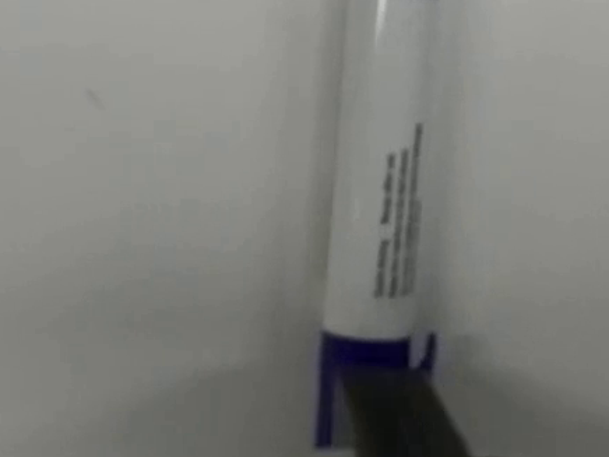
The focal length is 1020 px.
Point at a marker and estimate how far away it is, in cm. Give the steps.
Pixel: (384, 158)
Edges: (338, 123), (447, 132)
Size in pixels = √((447 − 338)² + (132 − 123)²) = 109 px
Actual size ≈ 2.0 cm
Distance from the camera = focal length × actual size ÷ size in pixels = 1020 × 2.0 ÷ 109 = 18.7 cm
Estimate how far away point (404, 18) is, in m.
0.17
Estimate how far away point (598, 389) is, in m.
0.19
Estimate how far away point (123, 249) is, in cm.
18.6
